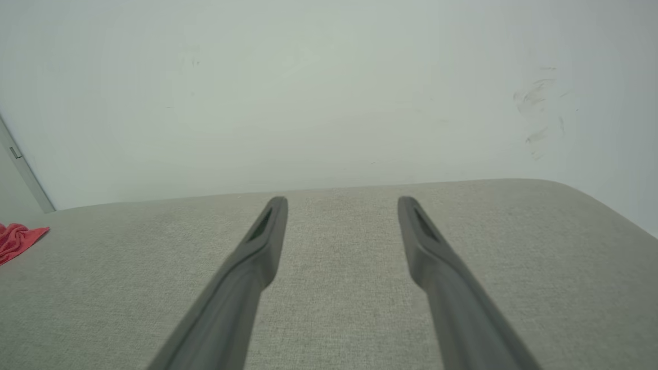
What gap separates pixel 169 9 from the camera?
1.947ft

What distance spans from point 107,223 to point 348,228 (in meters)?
0.424

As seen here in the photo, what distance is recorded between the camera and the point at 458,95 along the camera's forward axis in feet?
1.901

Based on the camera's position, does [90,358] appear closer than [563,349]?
No

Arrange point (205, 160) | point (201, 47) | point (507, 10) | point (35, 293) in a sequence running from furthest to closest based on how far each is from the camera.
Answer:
point (205, 160) > point (201, 47) > point (507, 10) > point (35, 293)

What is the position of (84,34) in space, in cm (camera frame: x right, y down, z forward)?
(-57.7, -35.5, 64.1)

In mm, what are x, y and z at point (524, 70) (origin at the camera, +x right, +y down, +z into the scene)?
(402, -236, 542)

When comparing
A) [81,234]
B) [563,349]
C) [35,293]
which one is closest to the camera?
[563,349]

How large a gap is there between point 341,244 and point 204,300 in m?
0.273

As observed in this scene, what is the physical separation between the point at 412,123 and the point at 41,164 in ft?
3.564

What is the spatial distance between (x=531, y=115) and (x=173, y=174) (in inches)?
35.36

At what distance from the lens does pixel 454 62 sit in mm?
556

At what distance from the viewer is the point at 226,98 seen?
2.149 ft

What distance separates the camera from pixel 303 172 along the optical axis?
706mm

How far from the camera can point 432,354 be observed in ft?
0.678

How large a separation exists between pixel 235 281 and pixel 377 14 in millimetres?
607

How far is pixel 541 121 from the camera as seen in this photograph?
1.887ft

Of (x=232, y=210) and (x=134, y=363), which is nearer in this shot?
(x=134, y=363)

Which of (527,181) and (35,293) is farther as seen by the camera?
(527,181)

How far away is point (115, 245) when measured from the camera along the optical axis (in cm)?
39.7

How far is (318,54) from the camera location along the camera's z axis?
0.588m

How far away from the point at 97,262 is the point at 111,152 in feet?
1.756

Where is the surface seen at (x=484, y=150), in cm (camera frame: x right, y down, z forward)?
(36.0, -8.0, 61.8)
